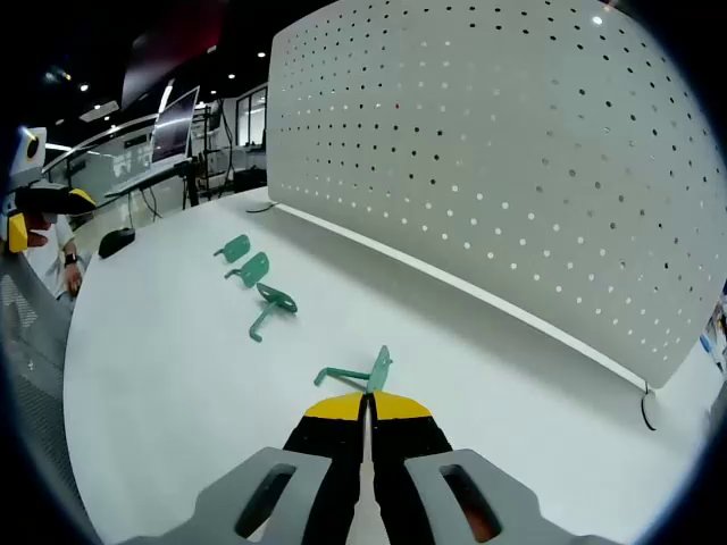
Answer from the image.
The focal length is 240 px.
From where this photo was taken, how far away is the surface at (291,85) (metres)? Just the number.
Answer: 0.275
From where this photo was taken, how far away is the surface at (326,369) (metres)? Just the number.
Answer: 0.151
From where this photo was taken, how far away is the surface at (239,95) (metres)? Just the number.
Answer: 4.263
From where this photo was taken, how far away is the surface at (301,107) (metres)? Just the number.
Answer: 0.283
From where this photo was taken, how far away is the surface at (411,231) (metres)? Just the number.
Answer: 0.260
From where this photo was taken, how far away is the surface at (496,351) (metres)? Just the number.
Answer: 0.173
